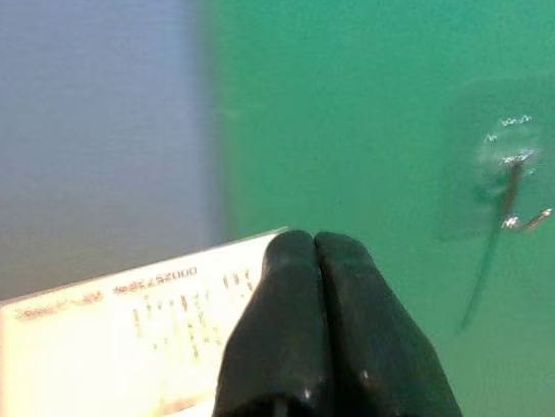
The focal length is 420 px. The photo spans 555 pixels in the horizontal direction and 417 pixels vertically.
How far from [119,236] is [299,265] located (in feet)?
0.481

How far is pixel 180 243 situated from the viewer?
8.09 inches

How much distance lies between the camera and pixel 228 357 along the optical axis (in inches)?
2.49

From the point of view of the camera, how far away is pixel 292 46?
0.630ft

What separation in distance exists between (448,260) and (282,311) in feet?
0.733

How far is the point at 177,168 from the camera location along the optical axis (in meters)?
0.198

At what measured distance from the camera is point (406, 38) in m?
0.207

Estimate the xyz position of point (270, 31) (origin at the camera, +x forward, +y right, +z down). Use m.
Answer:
(0.187, -0.003, -0.080)

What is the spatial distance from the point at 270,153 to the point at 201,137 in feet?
0.114

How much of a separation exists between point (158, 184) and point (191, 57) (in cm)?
6.0

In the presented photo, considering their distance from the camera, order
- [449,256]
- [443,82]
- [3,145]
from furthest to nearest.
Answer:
[449,256], [443,82], [3,145]

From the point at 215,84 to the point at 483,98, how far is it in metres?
0.151

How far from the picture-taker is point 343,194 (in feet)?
0.738

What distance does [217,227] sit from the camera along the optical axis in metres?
0.209

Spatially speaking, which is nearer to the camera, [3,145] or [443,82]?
[3,145]

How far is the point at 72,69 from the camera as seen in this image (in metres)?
0.173

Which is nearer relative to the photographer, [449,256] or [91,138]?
[91,138]

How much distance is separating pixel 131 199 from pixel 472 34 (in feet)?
0.639

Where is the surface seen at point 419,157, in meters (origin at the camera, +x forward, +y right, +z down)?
(0.232, 0.080, -0.029)

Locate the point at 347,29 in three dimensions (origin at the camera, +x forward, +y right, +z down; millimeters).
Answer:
(197, 34, -86)

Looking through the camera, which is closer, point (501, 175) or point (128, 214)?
point (128, 214)

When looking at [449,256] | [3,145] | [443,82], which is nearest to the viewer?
[3,145]

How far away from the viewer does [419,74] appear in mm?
216
